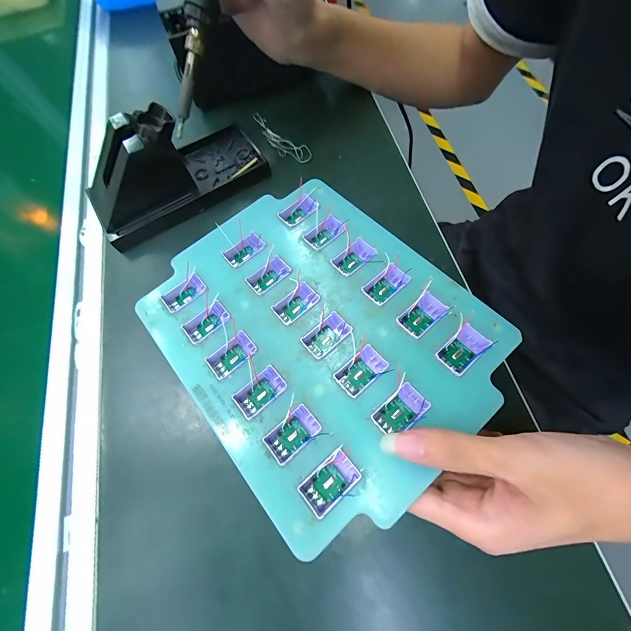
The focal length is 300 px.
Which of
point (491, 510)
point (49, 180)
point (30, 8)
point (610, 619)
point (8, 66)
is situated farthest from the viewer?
point (49, 180)

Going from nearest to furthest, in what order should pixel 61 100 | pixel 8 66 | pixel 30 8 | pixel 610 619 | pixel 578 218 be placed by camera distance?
pixel 610 619 → pixel 578 218 → pixel 30 8 → pixel 8 66 → pixel 61 100

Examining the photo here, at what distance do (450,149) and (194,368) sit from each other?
4.851 feet

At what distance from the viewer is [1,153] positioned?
84.3cm

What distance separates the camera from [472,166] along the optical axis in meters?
1.145

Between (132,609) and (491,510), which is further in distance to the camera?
(132,609)

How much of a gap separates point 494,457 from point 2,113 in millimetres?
1183

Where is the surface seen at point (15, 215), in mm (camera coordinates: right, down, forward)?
(-998, -334, 1006)

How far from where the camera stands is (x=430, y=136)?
4.277ft

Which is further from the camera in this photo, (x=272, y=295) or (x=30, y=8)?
(x=30, y=8)

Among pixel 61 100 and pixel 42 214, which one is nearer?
pixel 61 100

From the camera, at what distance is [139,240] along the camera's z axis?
0.273m

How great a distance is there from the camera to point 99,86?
0.382 metres

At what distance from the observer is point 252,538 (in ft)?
0.622

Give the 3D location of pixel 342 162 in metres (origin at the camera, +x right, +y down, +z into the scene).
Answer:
(0.028, -0.155, 0.306)

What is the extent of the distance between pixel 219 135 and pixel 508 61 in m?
0.345

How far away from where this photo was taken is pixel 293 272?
0.222m

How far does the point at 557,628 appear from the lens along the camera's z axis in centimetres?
18.0

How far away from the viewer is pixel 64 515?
0.204m

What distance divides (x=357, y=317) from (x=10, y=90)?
102.0 cm

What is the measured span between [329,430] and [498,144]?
116.0cm

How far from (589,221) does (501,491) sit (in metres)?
0.257

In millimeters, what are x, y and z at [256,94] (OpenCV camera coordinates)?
(-66, -248, 338)
